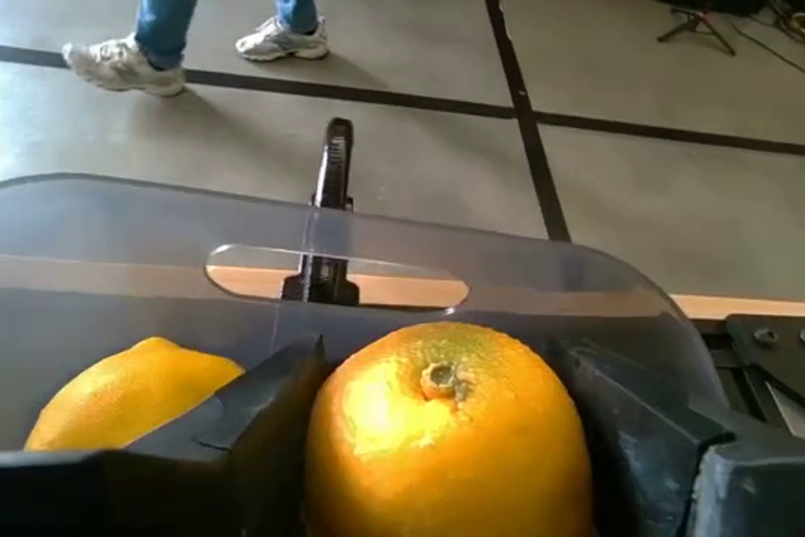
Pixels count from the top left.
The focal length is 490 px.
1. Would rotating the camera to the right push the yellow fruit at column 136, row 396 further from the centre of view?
yes
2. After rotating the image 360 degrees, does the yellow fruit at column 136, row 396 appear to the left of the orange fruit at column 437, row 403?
yes
